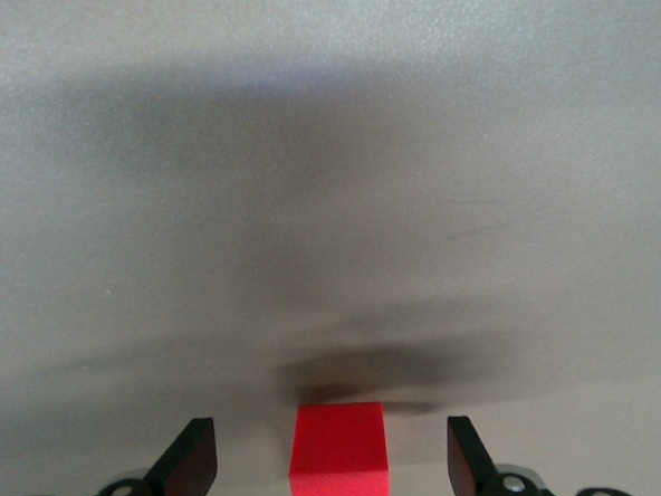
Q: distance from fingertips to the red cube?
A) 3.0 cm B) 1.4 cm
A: B
